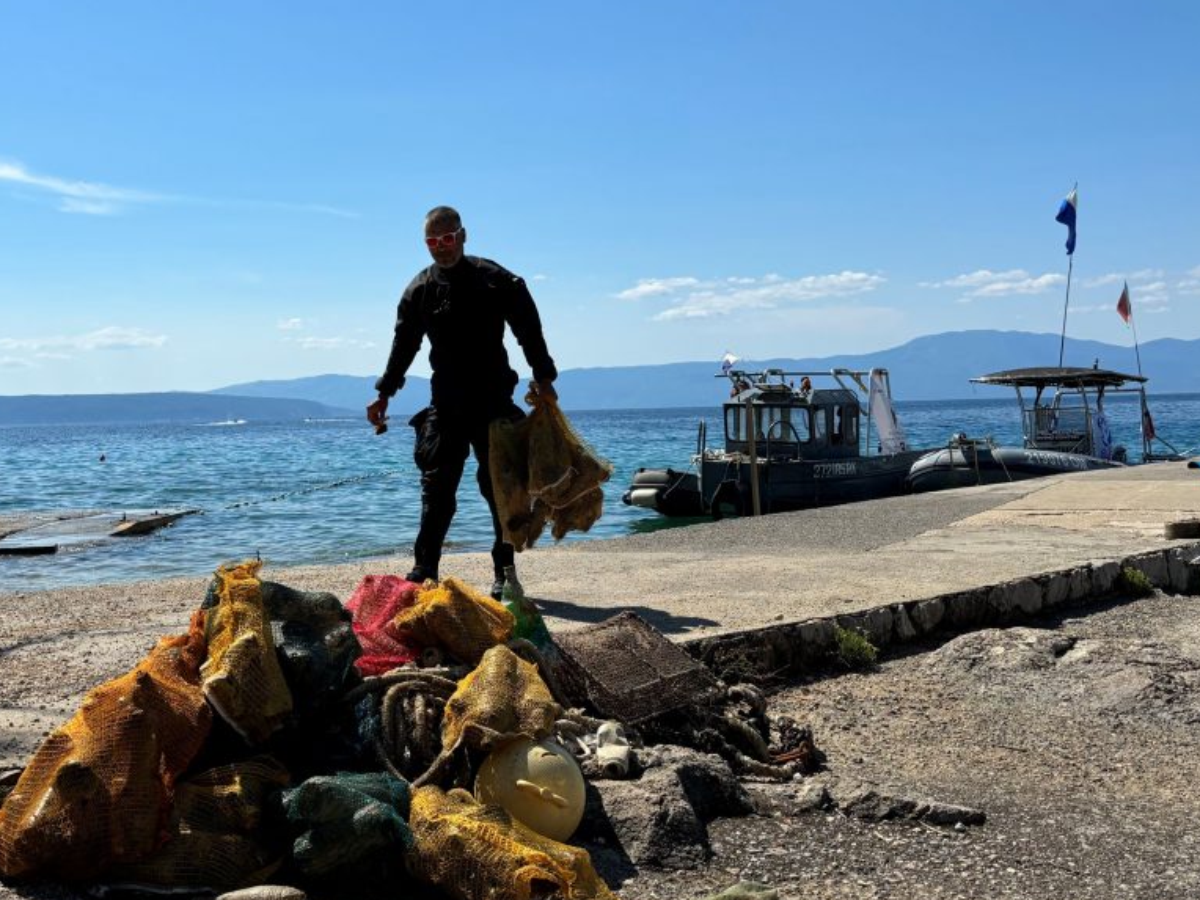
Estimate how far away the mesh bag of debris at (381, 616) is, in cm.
494.9
